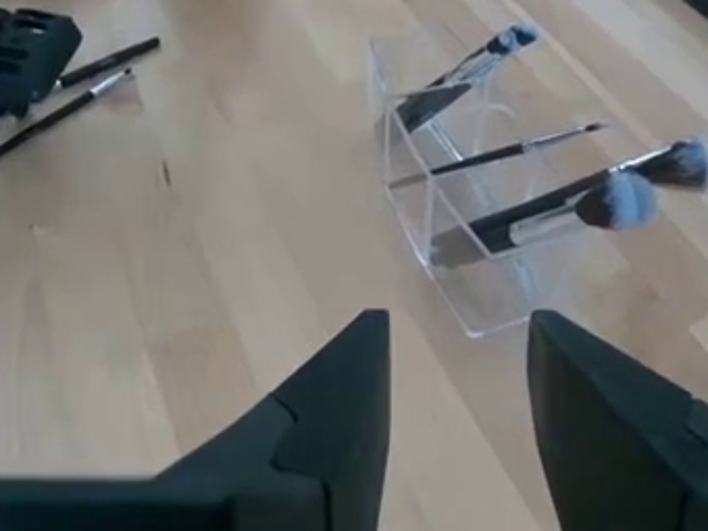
Which is at less depth: the surface at (584, 246) or the surface at (115, 128)? -> surface at (584, 246)
In three-dimensional space, how far apart are the surface at (488, 1) and the surface at (527, 280)? Give it in millimeters. Digits only. -> 307
What distance separates the surface at (117, 338) from the camera? Give it in millimeters. Digits only. -> 394
Find how much deeper the surface at (527, 280) is than the surface at (629, 223) in this image. Give it in millimeters. Digits only. -> 125
is the camera less than 310 mm away from the surface at (488, 1)
Return a boolean. -> false
How far is the surface at (500, 386) from me, looking through this camera? Give it in millimeters. Digits only. -> 370
Not the pixel distance, the real one: how far is the surface at (117, 338) from the surface at (115, 128)? Give it in millimeters. Digits only. -> 179
